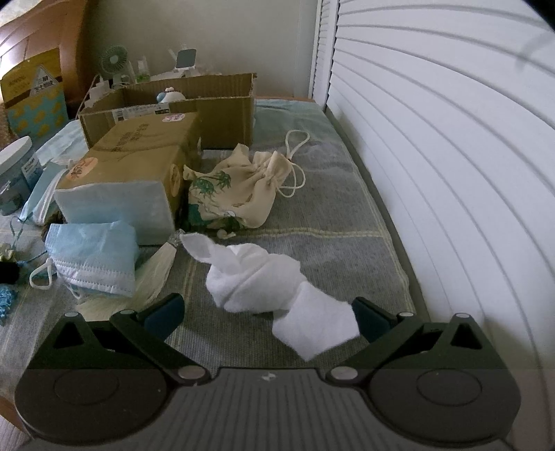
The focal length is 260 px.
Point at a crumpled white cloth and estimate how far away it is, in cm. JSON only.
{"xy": [263, 277], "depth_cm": 12.3}
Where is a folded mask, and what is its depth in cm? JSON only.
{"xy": [93, 256], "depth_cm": 13.7}
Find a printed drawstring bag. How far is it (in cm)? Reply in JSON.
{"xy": [236, 191], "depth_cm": 18.7}
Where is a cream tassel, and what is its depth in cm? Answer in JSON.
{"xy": [152, 271], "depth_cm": 15.9}
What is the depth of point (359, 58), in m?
0.281
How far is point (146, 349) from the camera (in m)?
0.063
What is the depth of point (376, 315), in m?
0.101
